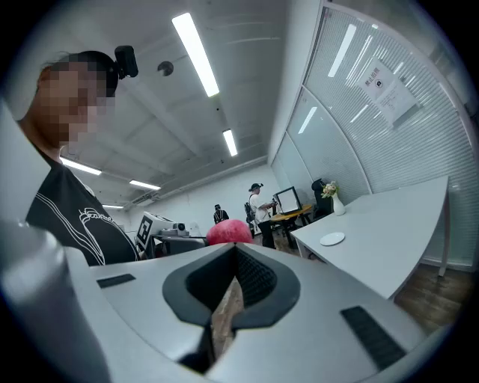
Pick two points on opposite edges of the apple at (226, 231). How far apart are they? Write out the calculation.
Actual size ~ 6.4 cm
Endpoints: (207, 233), (249, 230)
Size in pixels = sqrt((249 - 207)**2 + (233 - 230)**2) = 42 px
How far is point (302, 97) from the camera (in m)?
1.301
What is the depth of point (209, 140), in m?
3.723
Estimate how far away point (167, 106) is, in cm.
205.1
